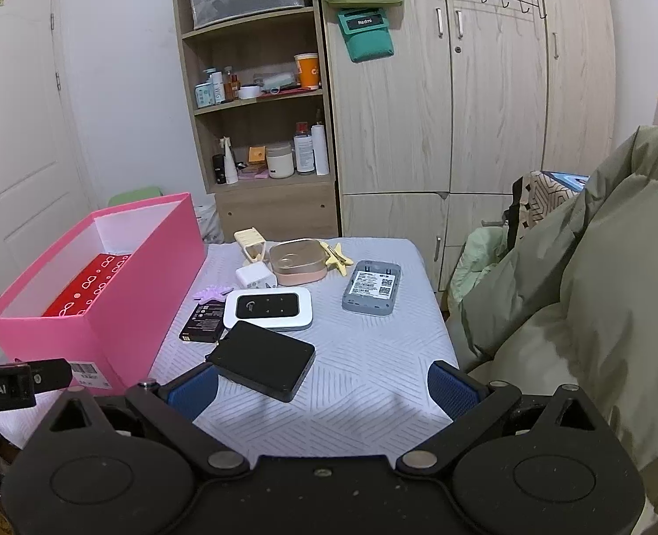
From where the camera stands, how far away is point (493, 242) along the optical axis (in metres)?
1.028

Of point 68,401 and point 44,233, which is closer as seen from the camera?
point 68,401

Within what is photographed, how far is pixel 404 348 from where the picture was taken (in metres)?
0.300

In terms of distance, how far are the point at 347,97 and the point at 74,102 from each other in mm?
1421

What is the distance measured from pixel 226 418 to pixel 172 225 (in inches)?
9.77

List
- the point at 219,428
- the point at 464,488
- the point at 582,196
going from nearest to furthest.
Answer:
the point at 464,488 < the point at 219,428 < the point at 582,196

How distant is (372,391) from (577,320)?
20.8 centimetres

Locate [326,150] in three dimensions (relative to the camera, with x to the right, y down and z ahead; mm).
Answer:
(-7, -414, 1112)

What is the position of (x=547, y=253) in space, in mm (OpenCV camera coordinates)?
(289, -24, 366)

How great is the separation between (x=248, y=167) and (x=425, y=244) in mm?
730

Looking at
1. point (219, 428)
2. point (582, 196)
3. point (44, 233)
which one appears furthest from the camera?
point (44, 233)

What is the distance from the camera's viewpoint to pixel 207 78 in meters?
1.057

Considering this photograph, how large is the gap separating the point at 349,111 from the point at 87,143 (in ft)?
4.498

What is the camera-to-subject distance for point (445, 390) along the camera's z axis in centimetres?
11.0

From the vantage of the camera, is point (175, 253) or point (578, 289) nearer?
point (578, 289)

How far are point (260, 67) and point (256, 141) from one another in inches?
12.80

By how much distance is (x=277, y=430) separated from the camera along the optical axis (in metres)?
0.230

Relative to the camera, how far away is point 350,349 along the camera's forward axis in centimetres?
30.4

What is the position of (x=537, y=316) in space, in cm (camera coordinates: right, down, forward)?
(26.4, 5.7, 35.1)

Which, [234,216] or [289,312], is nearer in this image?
[289,312]

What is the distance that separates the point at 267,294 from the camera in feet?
1.182

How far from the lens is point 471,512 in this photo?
0.038 meters

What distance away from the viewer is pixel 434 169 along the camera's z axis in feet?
3.390
